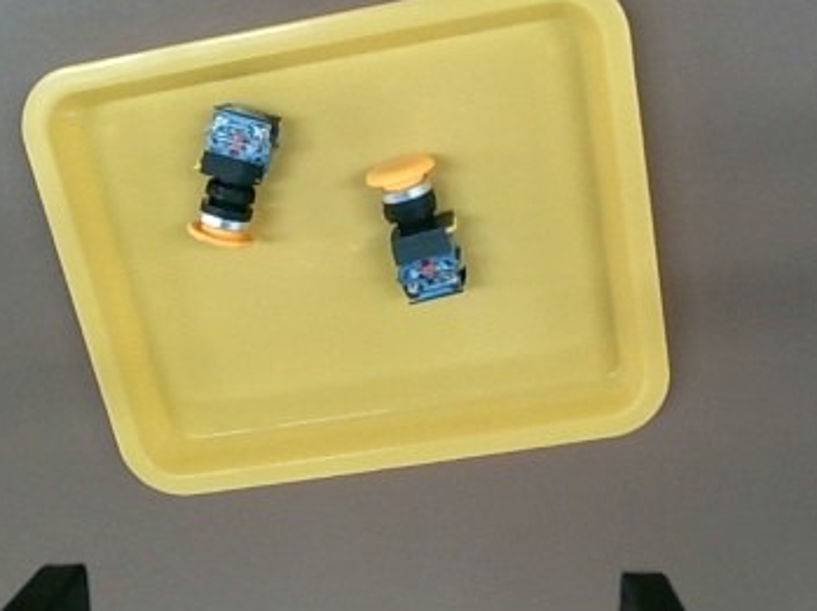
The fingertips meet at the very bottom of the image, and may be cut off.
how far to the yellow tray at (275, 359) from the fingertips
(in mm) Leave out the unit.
406
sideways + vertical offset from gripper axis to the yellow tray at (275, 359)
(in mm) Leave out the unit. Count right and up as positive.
[-78, -46]
